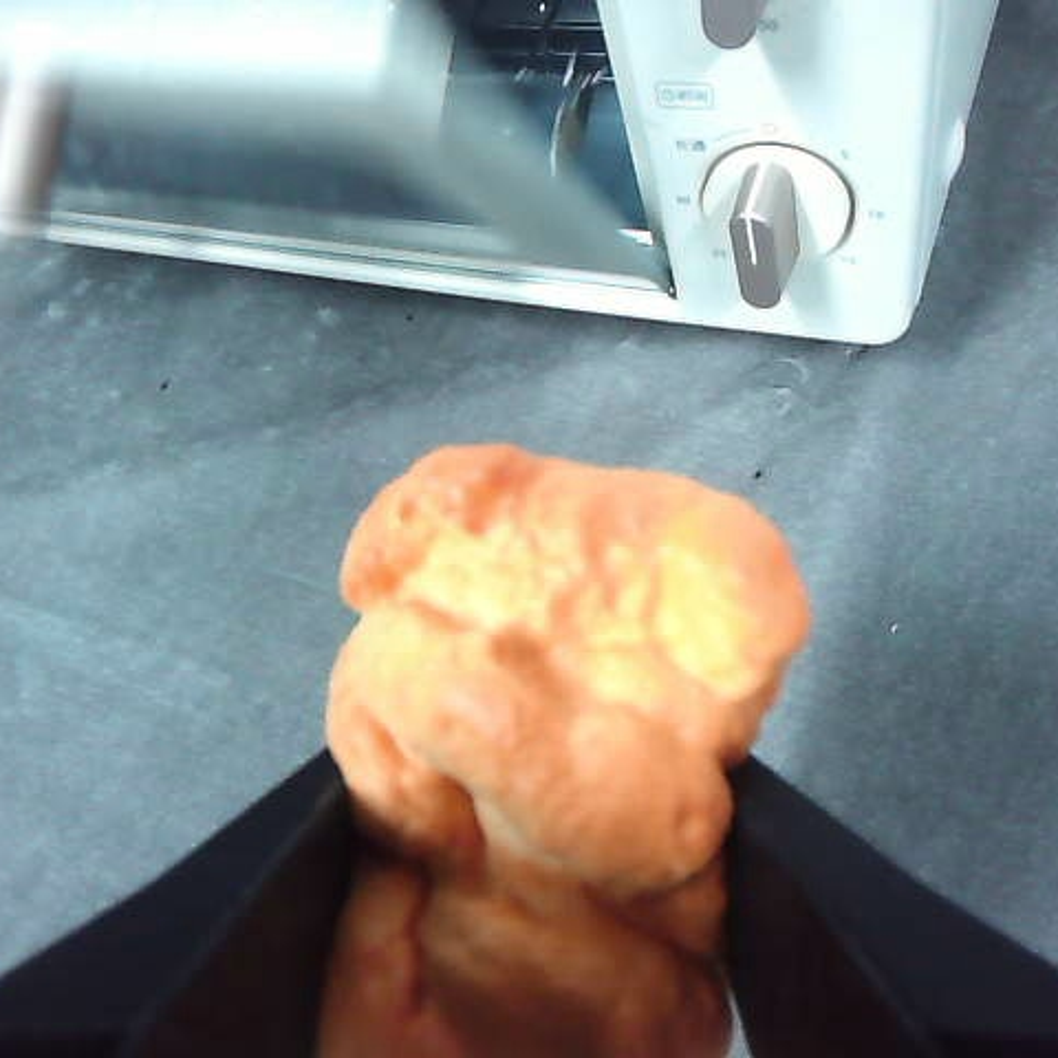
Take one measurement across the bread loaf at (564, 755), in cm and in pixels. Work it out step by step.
Real span ≈ 4.3 cm
Edges: (332, 748), (739, 762)
Apparent span = √((739 - 332)² + (762 - 748)²) = 407 px
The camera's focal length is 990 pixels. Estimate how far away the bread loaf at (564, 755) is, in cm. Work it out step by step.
Distance from the camera = focal length · real span / apparent span = 990 · 4.3 / 407 = 10.5 cm
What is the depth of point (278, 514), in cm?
33.8
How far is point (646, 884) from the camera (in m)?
0.095
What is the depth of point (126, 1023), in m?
0.068
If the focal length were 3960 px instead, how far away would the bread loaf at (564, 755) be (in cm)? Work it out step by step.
Distance from the camera = focal length · real span / apparent span = 3960 · 4.3 / 407 = 41.8 cm
